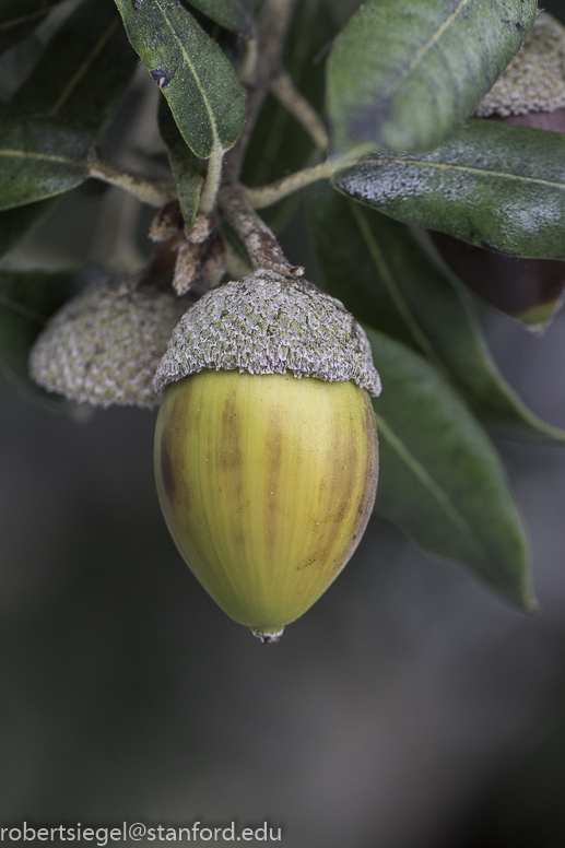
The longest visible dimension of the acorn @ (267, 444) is 2.8 cm.
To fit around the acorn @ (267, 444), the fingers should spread 1.7 cm.
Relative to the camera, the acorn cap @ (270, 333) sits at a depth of 7.4 cm.
